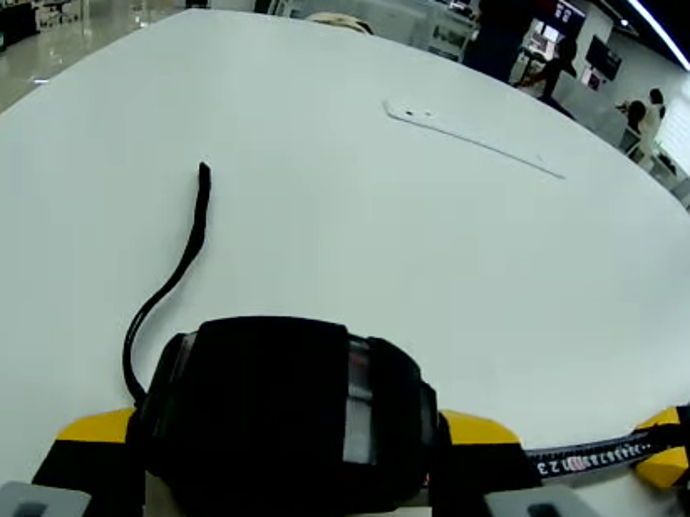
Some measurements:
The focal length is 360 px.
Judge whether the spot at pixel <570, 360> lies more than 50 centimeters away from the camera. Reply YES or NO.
NO
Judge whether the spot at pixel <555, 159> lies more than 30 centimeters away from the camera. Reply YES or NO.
YES
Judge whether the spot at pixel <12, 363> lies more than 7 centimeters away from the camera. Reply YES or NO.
YES
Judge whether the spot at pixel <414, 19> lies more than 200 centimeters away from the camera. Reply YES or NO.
NO
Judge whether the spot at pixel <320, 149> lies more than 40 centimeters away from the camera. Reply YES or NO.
NO
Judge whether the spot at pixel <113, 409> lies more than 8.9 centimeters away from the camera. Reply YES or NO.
YES
